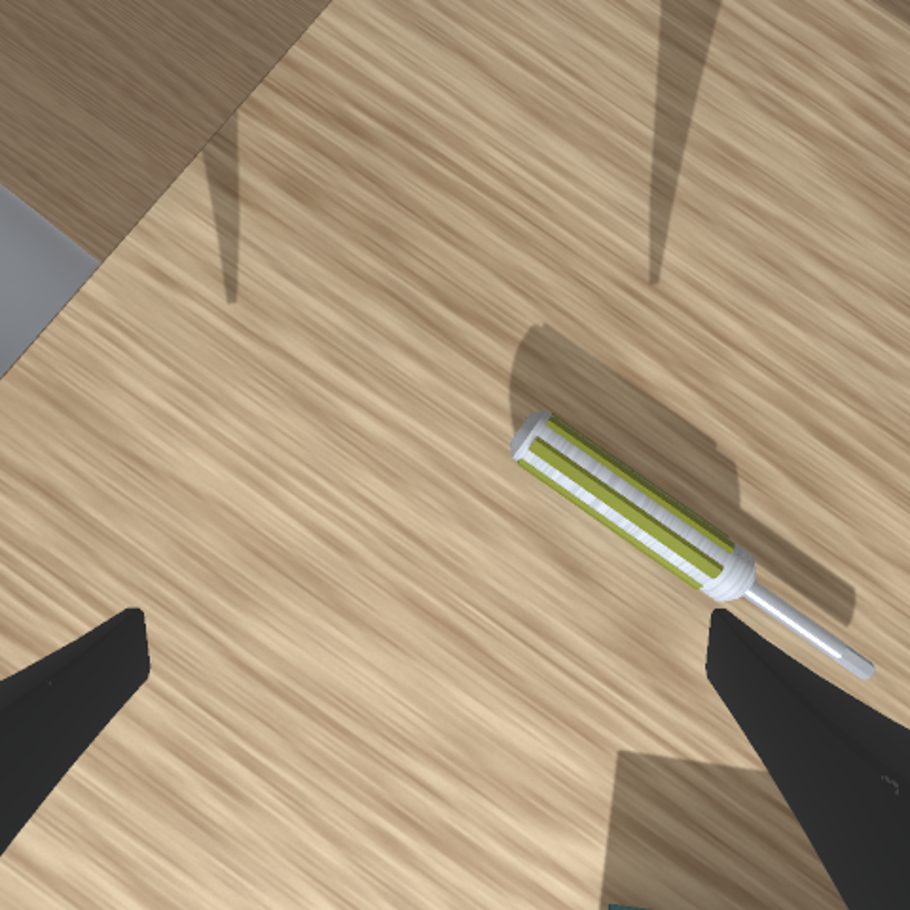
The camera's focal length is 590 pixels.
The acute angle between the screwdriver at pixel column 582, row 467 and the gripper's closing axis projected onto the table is 35°.
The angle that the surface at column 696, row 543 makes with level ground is 7°.
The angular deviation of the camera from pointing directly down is 8°.
